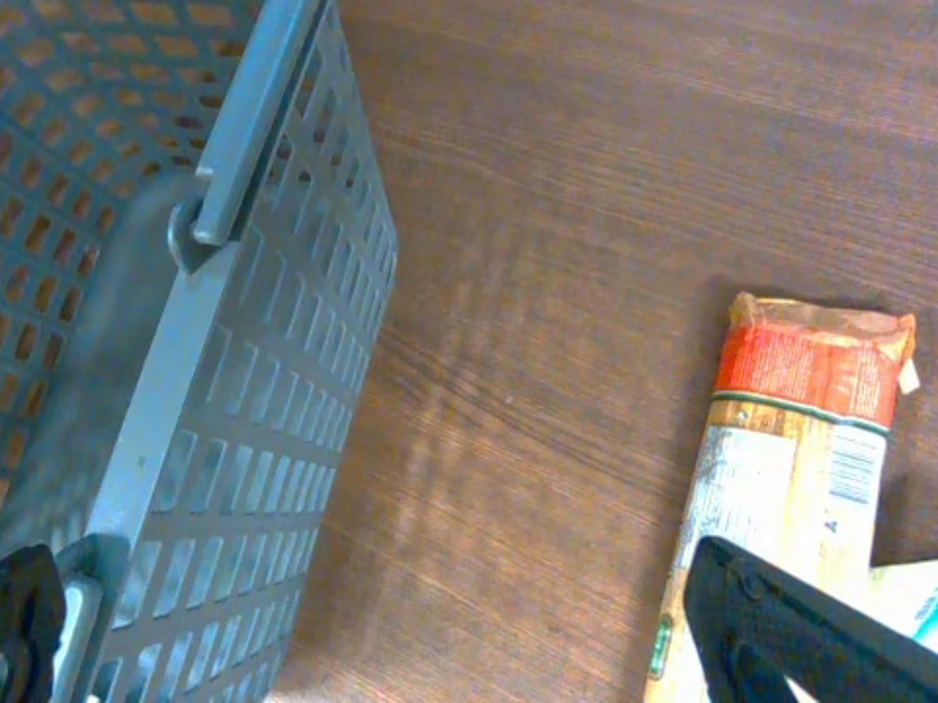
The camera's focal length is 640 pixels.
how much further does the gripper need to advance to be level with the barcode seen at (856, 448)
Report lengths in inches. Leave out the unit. 8.0
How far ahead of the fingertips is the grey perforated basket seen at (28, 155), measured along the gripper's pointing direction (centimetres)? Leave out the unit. 34.4
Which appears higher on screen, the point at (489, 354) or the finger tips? the point at (489, 354)
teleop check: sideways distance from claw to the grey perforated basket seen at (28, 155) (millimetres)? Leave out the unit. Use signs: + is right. -223
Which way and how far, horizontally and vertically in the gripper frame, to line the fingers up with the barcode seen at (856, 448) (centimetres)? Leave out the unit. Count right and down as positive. [+25.1, +11.8]
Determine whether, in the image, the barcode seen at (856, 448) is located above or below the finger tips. above
